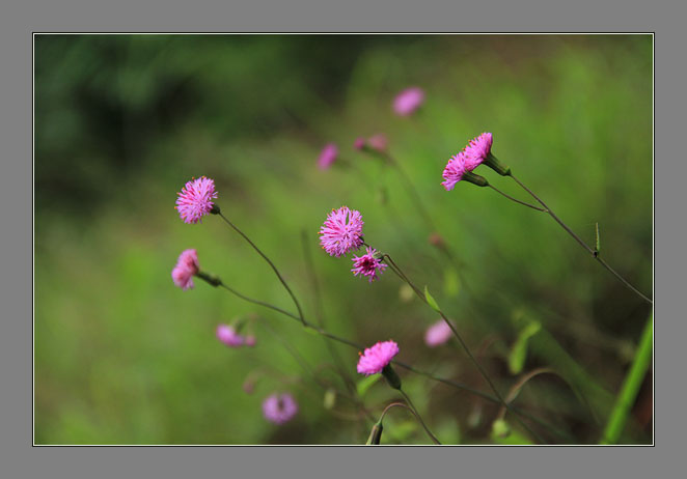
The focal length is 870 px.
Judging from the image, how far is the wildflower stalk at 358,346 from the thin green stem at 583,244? About 64 mm.
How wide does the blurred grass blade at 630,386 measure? About 5 mm.
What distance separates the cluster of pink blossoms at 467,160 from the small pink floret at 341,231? About 37 mm.
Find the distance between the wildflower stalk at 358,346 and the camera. About 232 mm.
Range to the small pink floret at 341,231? About 212 mm.
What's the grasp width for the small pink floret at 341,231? About 12 mm.
